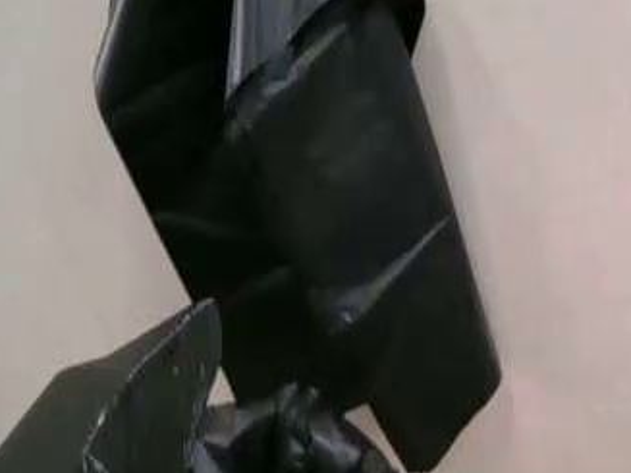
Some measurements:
Question: Please tell me the depth of the spot at [577, 414] as seen from the camera. In mm, please. Digits only.
Answer: 479

Question: Please tell me the depth of the spot at [622, 95] as seen from the camera. In mm, please. Digits only.
Answer: 374

Question: Please tell me the depth of the spot at [359, 346] as seen from the camera. In mm, please. Digits only.
Answer: 424

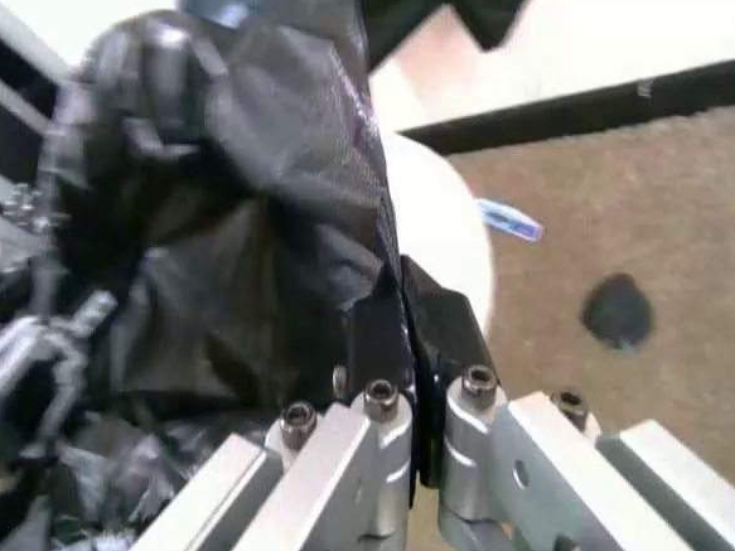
Question: Please tell me the depth of the spot at [694, 17] as seen from the camera. In mm, please. Digits only.
Answer: 405

Question: Please tell me the depth of the spot at [29, 131] as seen from the camera. In mm, please. Digits only.
Answer: 956

Question: Please tell me the depth of the spot at [106, 214] as seen from the camera. In mm, please. Digits only.
Answer: 253

